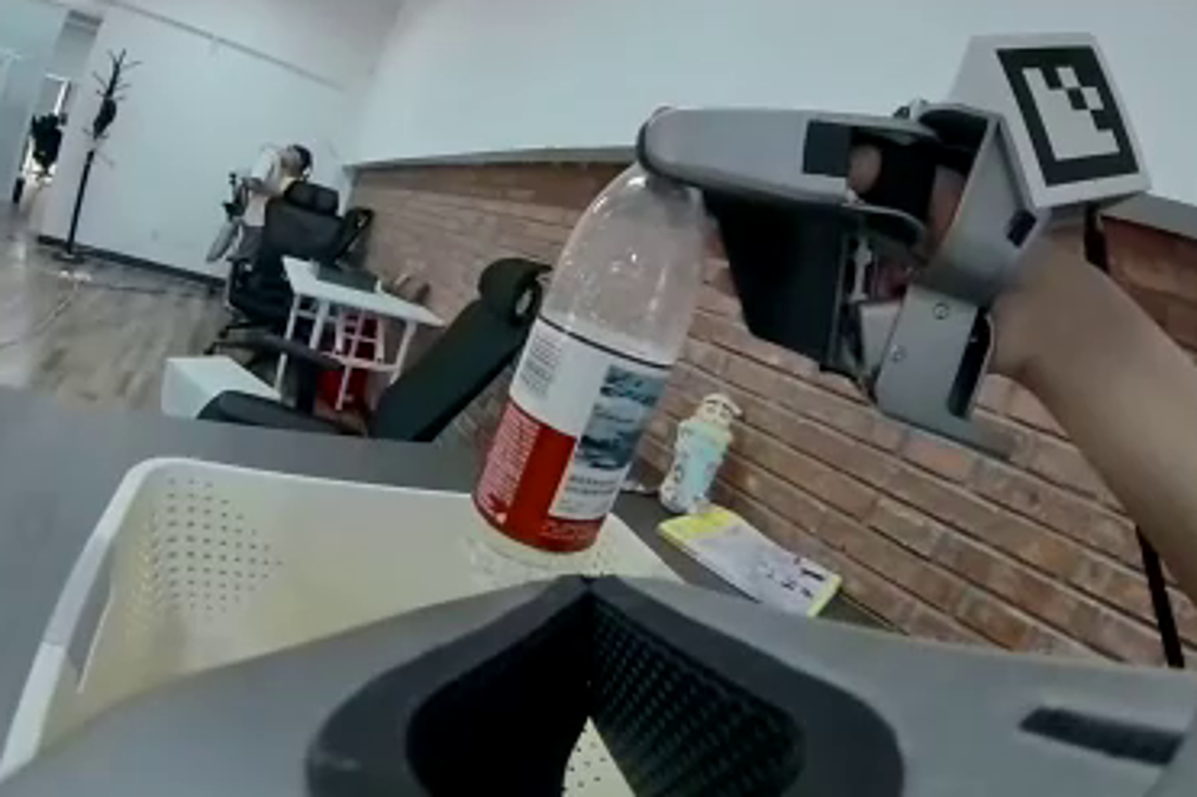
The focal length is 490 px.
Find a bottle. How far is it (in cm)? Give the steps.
Position in the image: (621, 295)
Edges: (532, 337), (660, 389)
Apparent size = √((660 − 532)² + (389 − 337)²) = 138 px
Physical size ≈ 5.7 cm
Distance = focal length × physical size / apparent size = 490 × 5.7 / 138 = 20.2 cm
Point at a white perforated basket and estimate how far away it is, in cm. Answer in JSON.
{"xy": [204, 566], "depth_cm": 27.0}
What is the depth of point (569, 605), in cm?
9.5
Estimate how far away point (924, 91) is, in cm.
61.5
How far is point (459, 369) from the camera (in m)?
1.171
